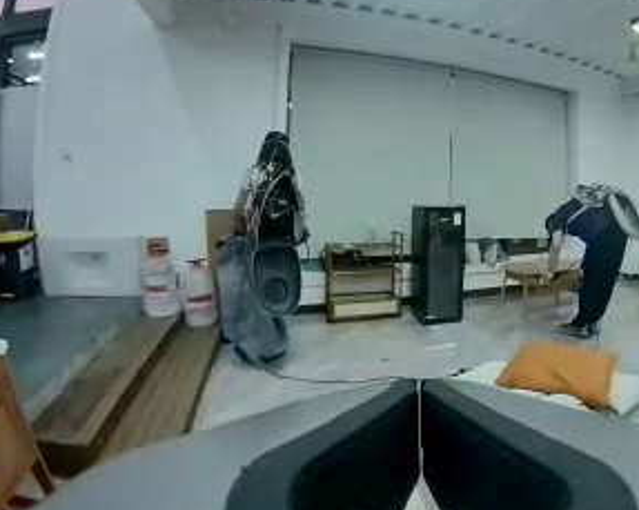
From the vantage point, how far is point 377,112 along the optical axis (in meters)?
3.233

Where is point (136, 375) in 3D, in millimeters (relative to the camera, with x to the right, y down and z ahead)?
(-1061, 680, 1900)

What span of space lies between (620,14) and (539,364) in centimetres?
325.6

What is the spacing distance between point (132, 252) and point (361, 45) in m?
2.858

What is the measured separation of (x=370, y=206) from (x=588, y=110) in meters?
3.325

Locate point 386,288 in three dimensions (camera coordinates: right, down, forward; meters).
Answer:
(0.661, 0.346, 3.364)

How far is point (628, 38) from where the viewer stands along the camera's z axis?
2122mm

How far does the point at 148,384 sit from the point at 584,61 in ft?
18.031

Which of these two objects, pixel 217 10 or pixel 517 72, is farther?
pixel 517 72

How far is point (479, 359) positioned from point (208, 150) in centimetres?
286.4

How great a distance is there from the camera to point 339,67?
3.139 metres

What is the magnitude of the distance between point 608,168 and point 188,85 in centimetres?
525.5

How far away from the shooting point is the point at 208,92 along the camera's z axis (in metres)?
2.948

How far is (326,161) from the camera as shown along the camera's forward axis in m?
3.266

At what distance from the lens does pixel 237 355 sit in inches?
100.17

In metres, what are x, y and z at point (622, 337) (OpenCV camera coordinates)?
(2.478, 0.788, 2.062)

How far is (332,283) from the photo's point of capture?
325.9 centimetres

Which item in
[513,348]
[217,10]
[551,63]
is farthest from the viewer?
[551,63]

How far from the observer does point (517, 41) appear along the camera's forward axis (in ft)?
9.464

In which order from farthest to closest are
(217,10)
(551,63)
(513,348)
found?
(551,63)
(217,10)
(513,348)

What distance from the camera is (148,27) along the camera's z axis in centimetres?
278.0

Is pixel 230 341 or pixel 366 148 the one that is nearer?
pixel 230 341
